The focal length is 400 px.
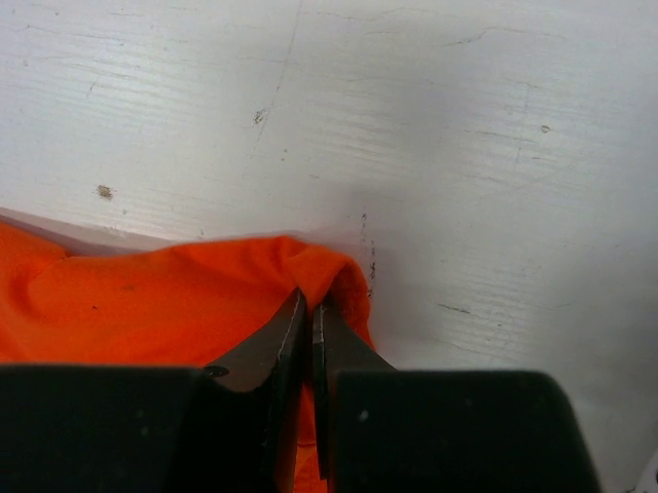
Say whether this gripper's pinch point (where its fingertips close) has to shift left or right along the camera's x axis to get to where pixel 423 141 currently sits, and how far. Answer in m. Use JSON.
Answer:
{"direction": "right", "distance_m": 0.036}

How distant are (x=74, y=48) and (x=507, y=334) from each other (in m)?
0.187

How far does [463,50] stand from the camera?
11.8 cm

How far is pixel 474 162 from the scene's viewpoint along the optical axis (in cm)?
12.7

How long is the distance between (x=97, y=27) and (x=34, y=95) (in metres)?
0.040

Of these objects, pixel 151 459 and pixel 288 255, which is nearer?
pixel 151 459

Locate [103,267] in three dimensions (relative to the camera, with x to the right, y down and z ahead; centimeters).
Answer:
(-9.2, 0.6, 16.3)

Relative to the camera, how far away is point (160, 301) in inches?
6.33

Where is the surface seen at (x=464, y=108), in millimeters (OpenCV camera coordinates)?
(41, -44, 123)

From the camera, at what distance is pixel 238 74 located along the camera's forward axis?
135mm

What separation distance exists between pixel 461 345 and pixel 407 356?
0.066ft

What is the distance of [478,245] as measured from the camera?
0.135m

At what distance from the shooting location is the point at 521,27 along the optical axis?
0.372 ft

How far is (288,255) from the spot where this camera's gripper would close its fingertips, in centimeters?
1.8

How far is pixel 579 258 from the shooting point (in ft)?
0.423

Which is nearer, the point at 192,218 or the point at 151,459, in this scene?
the point at 151,459

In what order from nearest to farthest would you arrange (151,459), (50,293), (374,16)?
(151,459) < (374,16) < (50,293)

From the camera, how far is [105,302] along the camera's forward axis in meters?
0.165

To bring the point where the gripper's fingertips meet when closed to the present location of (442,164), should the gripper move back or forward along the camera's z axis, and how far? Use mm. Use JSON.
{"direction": "back", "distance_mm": 20}

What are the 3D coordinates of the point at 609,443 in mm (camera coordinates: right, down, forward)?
(103, 70, 146)

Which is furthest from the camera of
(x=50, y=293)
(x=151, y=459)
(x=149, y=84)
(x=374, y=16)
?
(x=50, y=293)

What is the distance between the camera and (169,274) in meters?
0.159

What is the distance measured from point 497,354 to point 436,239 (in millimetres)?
49

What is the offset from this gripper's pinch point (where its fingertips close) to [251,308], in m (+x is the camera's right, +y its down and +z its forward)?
(-0.024, 0.005, 0.006)

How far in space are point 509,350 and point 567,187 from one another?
60mm

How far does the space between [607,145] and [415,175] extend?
0.184ft

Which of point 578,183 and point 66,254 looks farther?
point 66,254
